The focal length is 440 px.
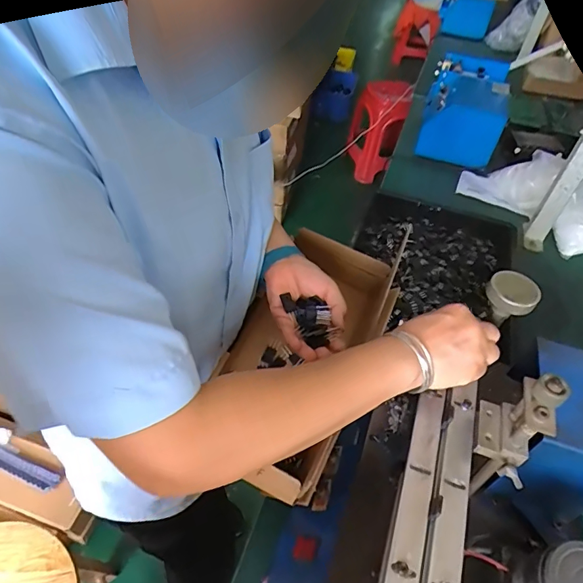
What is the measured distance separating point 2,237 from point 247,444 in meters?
0.20

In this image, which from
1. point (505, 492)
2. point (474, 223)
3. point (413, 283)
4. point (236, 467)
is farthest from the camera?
point (474, 223)

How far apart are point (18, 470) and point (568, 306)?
1493 millimetres

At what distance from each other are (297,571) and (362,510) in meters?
0.10

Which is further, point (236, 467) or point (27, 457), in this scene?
point (27, 457)

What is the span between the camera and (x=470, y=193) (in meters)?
1.39

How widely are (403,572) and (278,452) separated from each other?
5.59 inches

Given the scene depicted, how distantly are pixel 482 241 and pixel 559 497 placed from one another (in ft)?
2.64

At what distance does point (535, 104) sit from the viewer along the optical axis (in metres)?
1.70

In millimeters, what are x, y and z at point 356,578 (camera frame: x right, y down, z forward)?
(65, 289, 441)

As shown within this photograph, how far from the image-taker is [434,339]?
41.9 cm

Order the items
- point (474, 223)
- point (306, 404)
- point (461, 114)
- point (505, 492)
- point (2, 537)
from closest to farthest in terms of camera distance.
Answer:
1. point (306, 404)
2. point (505, 492)
3. point (2, 537)
4. point (474, 223)
5. point (461, 114)

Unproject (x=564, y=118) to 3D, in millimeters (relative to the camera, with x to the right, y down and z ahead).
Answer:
(1053, -666, 1689)

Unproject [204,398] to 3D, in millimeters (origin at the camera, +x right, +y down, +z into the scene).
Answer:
(-58, 72, 294)

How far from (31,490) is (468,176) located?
1.60 m

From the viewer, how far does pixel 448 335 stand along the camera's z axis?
42.0 centimetres

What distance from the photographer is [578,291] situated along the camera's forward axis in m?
1.09

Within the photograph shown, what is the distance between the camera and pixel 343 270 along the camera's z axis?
0.63 meters

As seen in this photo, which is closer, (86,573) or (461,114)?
(86,573)

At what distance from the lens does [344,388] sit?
0.36 m

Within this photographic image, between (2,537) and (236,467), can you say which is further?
(2,537)

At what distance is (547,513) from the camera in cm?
50.2

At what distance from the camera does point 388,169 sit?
1.45 metres
